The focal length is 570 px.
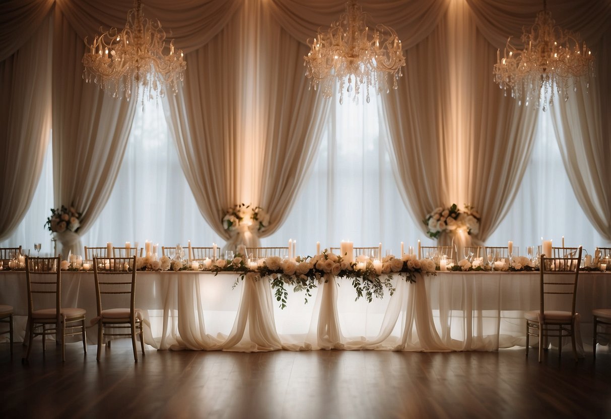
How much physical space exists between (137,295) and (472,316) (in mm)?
3941

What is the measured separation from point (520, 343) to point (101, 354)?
4.87 m

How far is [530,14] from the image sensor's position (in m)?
9.09

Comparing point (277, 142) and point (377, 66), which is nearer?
point (377, 66)

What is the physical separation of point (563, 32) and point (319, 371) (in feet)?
22.4

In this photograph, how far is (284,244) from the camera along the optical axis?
375 inches

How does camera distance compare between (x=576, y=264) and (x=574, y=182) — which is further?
(x=574, y=182)

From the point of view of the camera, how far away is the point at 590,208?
29.9ft

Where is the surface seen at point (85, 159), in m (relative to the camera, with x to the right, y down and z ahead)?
(-3.61, -0.82, 9.30)

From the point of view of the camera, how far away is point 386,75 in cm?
704

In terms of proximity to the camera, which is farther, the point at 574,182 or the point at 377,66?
the point at 574,182

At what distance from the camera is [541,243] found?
31.3 feet

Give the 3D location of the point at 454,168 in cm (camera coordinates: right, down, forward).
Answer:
(244, -66, 930)

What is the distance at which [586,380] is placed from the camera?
5.32 metres

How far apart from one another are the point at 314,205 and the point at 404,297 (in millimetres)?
3237

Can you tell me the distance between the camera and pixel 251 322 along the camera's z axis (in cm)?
654

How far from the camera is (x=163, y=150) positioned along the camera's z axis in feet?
31.6

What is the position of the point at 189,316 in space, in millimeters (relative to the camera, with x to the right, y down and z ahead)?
(-1352, 1238, 6590)

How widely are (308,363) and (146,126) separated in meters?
5.50

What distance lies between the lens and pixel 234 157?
30.5 ft

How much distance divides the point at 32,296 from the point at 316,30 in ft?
19.0

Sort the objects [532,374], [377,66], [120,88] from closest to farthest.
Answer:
[532,374], [377,66], [120,88]

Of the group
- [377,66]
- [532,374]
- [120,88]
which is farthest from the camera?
[120,88]
